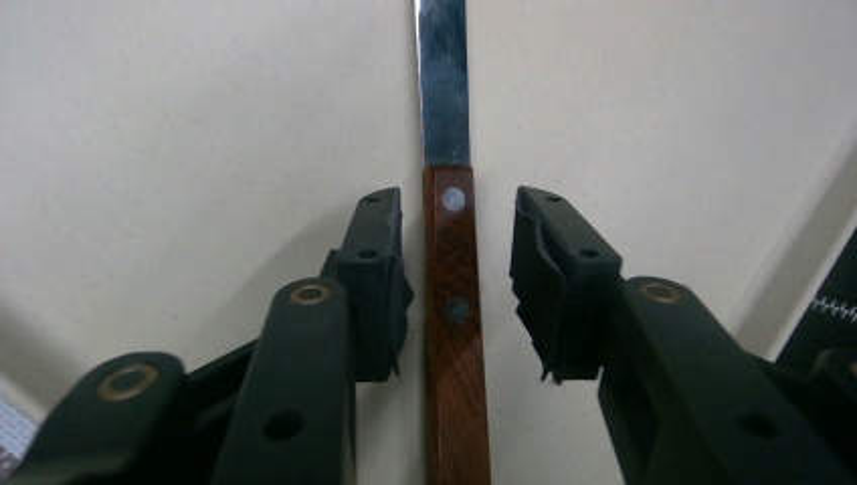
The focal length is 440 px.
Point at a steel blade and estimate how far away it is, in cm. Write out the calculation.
Pixel: (445, 81)
Opposite edges: (420, 83), (467, 81)
Size in the image = √((467 - 420)² + (83 - 81)²) = 47 px
Physical size ≈ 1.3 cm
Depth = focal length · physical size / size in the image = 440 · 1.3 / 47 = 12.2 cm
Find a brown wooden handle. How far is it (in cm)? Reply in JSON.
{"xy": [453, 304], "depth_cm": 10.0}
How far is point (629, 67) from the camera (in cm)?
14.2
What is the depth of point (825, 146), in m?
0.154
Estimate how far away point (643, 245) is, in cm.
13.4
